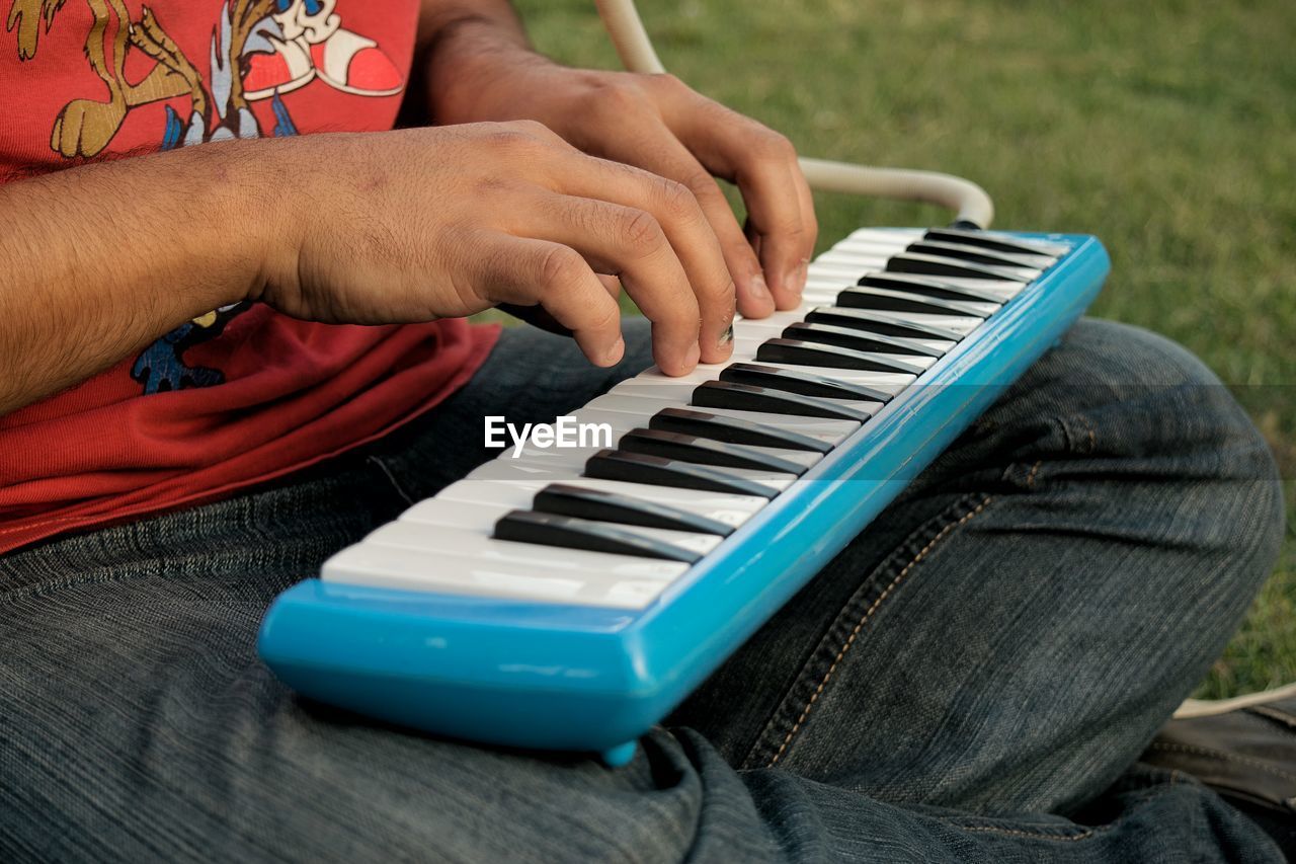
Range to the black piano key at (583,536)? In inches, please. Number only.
21.9
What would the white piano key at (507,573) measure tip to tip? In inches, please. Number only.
3.7
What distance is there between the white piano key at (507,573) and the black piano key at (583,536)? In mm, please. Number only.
25
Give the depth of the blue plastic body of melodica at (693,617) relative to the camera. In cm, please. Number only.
53.2
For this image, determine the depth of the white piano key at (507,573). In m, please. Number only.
0.543
